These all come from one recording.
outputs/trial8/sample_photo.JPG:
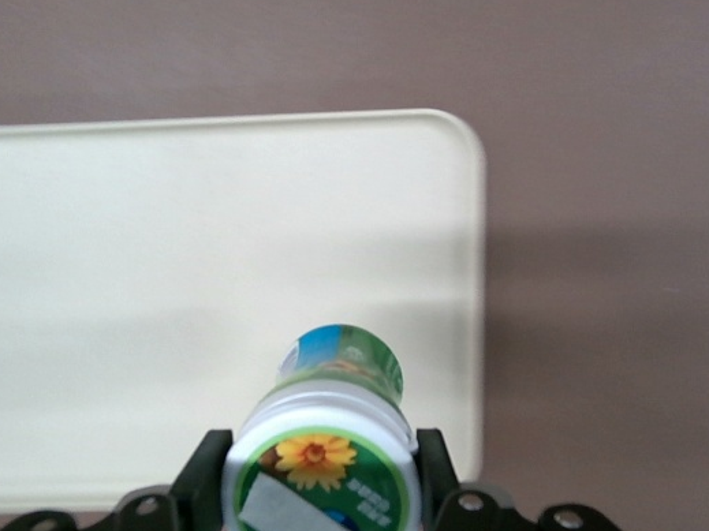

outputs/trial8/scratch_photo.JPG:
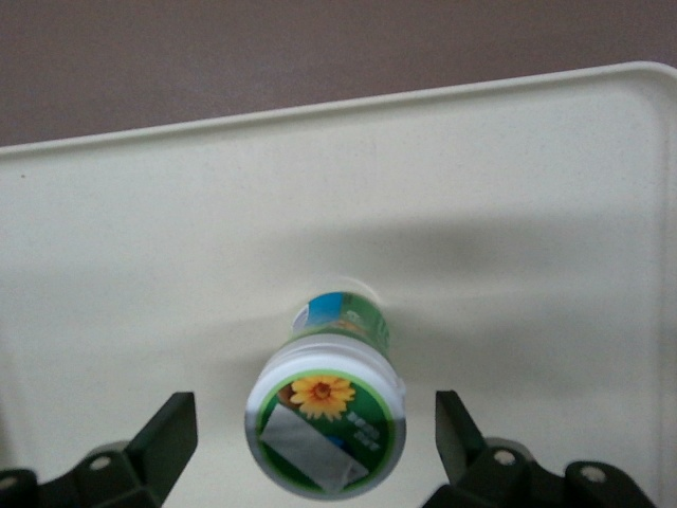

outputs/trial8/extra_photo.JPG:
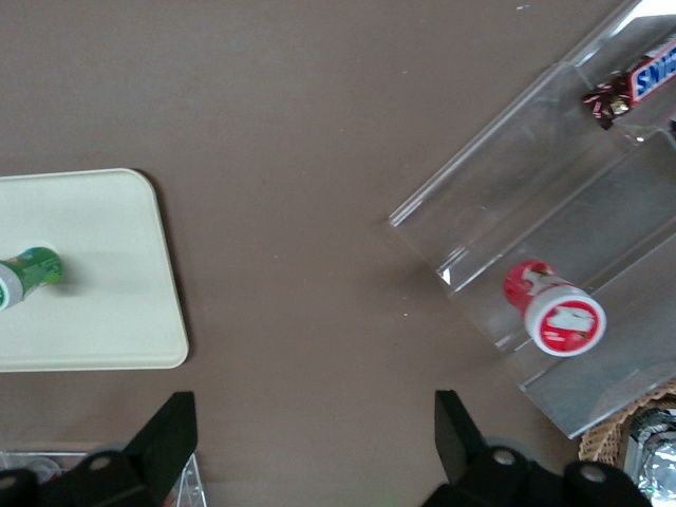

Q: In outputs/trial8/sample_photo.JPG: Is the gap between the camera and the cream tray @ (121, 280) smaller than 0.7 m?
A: Yes.
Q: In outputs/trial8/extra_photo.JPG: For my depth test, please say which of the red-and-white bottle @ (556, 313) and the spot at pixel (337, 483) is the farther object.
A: Of the red-and-white bottle @ (556, 313) and the spot at pixel (337, 483), the one with the larger depth is the spot at pixel (337, 483).
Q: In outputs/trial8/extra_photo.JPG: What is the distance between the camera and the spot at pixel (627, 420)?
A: The spot at pixel (627, 420) sits 0.474 m from the camera.
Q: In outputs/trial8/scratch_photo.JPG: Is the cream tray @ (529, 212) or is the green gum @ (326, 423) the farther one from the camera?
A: Measured from the camera, the farther of the cream tray @ (529, 212) and the green gum @ (326, 423) is the cream tray.
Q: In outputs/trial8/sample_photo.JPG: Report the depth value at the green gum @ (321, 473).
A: The distance from the camera to the green gum @ (321, 473) is 0.136 m.
